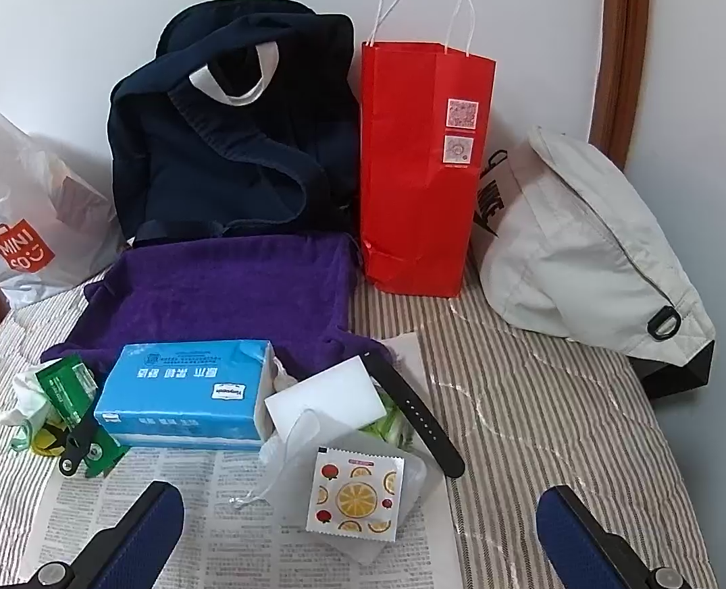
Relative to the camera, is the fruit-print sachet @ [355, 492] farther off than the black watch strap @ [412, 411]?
No.
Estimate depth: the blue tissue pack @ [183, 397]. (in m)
Estimated at 0.305 meters.
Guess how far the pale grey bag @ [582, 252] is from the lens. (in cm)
About 34.3 centimeters from the camera.
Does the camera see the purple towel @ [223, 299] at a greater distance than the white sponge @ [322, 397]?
Yes.
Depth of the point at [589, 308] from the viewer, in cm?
The point at [589, 308] sits about 35.2 centimeters away.
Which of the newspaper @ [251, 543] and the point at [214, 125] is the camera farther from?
the point at [214, 125]
